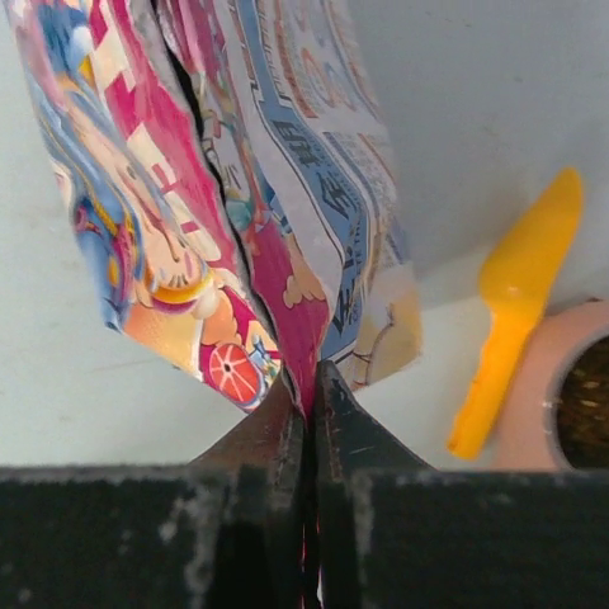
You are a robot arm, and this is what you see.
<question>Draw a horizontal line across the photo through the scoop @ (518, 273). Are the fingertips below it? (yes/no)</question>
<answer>Yes</answer>
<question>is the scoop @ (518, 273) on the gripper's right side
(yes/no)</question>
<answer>Yes</answer>
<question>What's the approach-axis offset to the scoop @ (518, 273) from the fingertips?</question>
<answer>7.2 in</answer>
